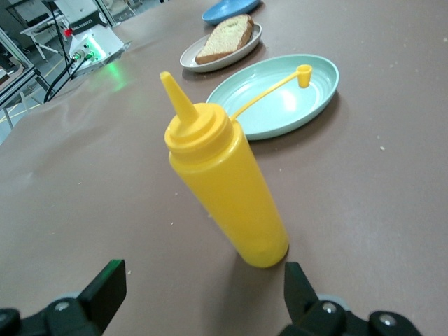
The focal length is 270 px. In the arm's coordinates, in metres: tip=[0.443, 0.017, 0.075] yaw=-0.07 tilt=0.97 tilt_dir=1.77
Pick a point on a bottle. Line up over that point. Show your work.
Bottle: at (212, 157)
Where the gripper would land: (249, 311)
Offset right in the image ≈ 0.026 m (as if seen from straight overhead; perspective puts the point's pixel left of the landing spot)
Offset up in the image ≈ 0.031 m
Image right, in the arm's axes = (cos(yaw), sin(yaw)) = (cos(-0.07), sin(-0.07)) = (0.998, -0.070)
Image up, in the arm's axes = (-sin(yaw), cos(yaw)) = (0.070, 0.998)
Move = offset right × image right + offset up × image up = 0.026 × (0.998, -0.070) + 0.031 × (0.070, 0.998) = (0.028, 0.029) m
Target = tip + move = (0.443, 0.017) + (0.028, 0.029) = (0.471, 0.046) m
Distance to move = √(0.028² + 0.029²) = 0.040 m
Lined up before moving (within 0.02 m)? 0.040 ≥ 0.02, so no
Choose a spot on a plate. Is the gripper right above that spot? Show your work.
Plate: at (288, 108)
Where the gripper would land: (249, 311)
Offset right in the image ≈ 0.078 m
Offset up in the image ≈ 0.256 m
Image right, in the arm's axes = (cos(yaw), sin(yaw)) = (cos(-0.07), sin(-0.07)) = (0.998, -0.070)
Image up, in the arm's axes = (-sin(yaw), cos(yaw)) = (0.070, 0.998)
Move = offset right × image right + offset up × image up = 0.078 × (0.998, -0.070) + 0.256 × (0.070, 0.998) = (0.096, 0.250) m
Target = tip + move = (0.443, 0.017) + (0.096, 0.250) = (0.539, 0.267) m
Distance to move = √(0.096² + 0.250²) = 0.268 m
Lined up (within 0.02 m)? 0.268 ≥ 0.02, so no
